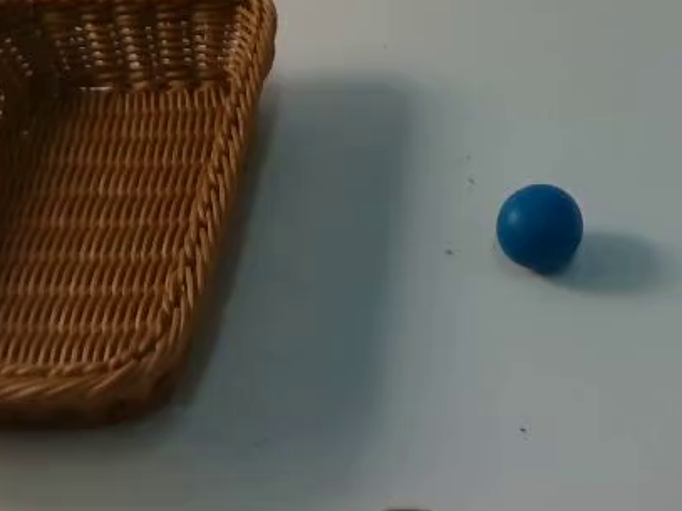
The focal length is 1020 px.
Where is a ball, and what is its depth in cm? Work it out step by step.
Pixel: (538, 227)
Edge pixels: (500, 206), (578, 245)
Span in pixels = √((578 - 500)² + (245 - 206)²) = 87 px
Physical span ≈ 4.4 cm
Depth = focal length × physical span / span in pixels = 1020 × 4.4 / 87 = 51.6 cm
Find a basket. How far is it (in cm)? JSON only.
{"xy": [42, 392], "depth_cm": 44.7}
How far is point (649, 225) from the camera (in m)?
0.554
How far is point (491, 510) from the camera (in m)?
0.445
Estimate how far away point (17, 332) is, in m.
0.515
